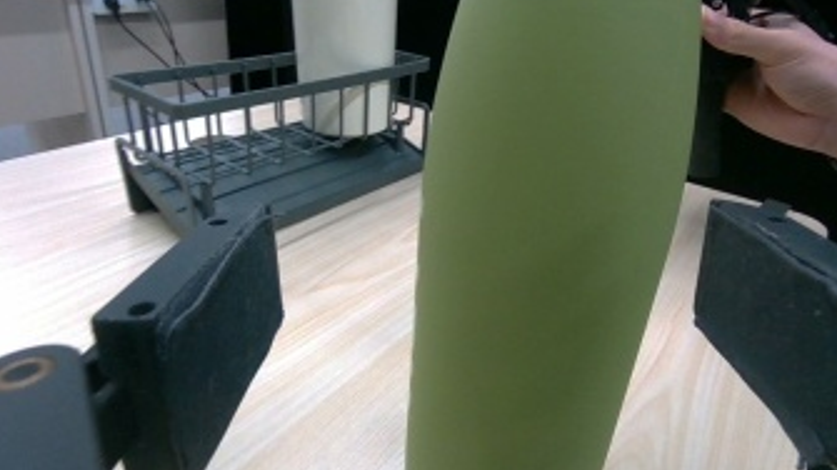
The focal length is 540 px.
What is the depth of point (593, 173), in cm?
11.7
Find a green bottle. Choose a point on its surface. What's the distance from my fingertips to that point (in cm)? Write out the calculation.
Where the fingertips would meet: pixel (493, 226), depth ≈ 11.4 cm
Green bottle: pixel (565, 96), depth ≈ 11.2 cm
Ahead = object depth - fingertip depth = 11.2 - 11.4 = -0.2 cm
Right of the fingertips ≈ 1.5 cm
Down from the fingertips ≈ -2.7 cm
Total distance = √(ahead² + right² + down²) = √((-0.2)² + 1.5² + (-2.7)²) = 3.1 cm
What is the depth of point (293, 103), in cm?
68.4
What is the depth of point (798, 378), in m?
0.074
